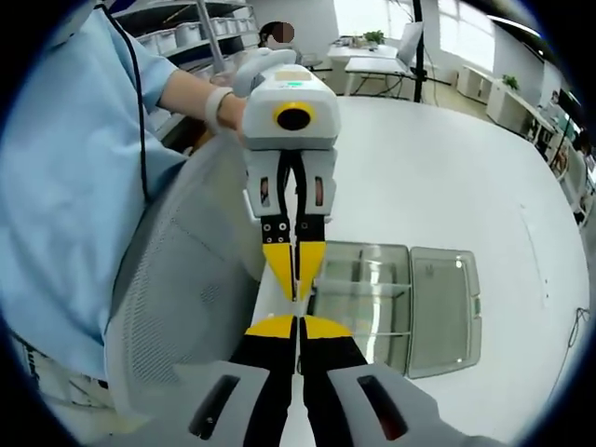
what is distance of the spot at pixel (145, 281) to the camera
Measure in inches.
6.8 inches from the camera.

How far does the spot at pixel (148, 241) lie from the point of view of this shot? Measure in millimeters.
187 millimeters.

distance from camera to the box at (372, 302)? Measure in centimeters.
23.0 centimeters from the camera.

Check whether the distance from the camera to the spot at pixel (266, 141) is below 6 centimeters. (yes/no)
no

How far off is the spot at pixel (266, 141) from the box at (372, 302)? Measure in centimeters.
22.2 centimeters or so.

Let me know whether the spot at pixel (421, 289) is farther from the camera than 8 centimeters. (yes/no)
yes

